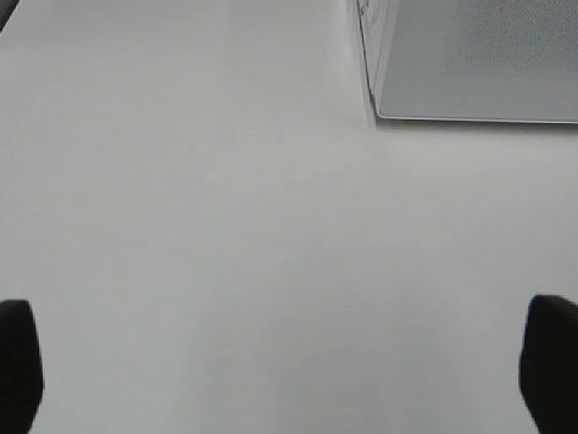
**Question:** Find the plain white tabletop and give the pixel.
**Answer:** (200, 162)

